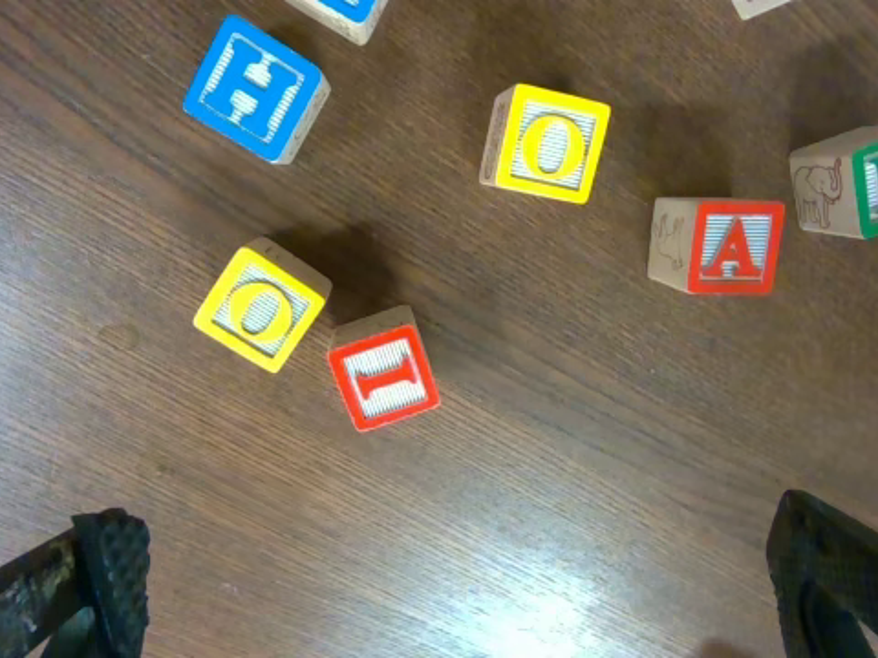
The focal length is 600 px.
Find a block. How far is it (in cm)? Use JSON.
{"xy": [546, 130], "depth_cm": 17.7}
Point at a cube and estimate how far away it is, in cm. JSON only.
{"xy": [867, 174], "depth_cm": 18.8}
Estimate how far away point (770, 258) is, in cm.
19.3
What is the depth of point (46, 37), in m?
0.185
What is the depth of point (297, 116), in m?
0.170
